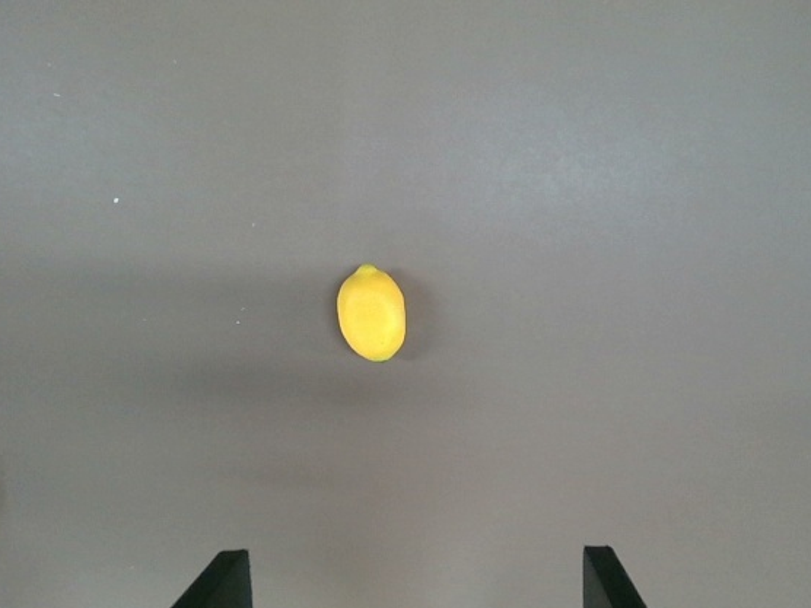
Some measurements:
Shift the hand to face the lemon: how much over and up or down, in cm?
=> 6.1 cm left, 6.4 cm up.
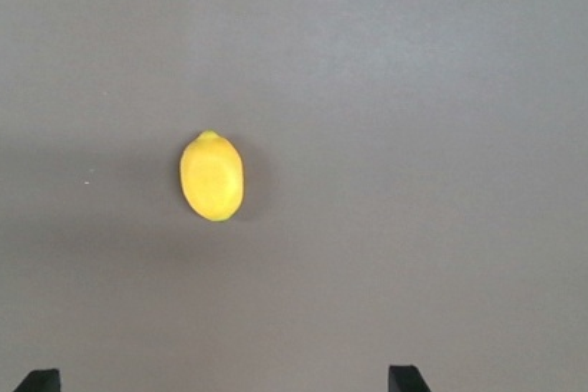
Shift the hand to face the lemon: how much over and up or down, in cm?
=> 3.4 cm left, 2.6 cm up.
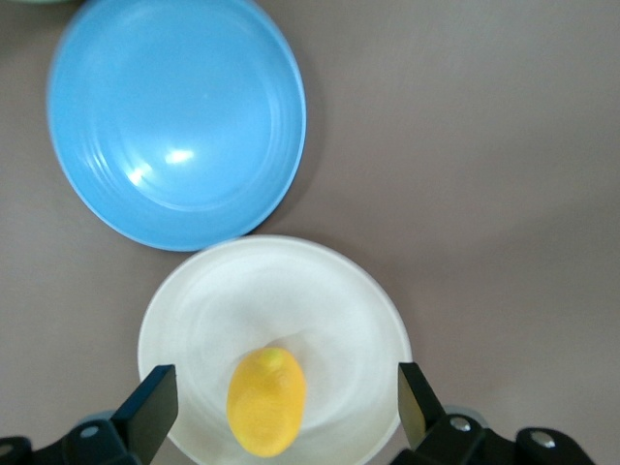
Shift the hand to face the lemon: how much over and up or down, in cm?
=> 2.2 cm left, 7.6 cm down.
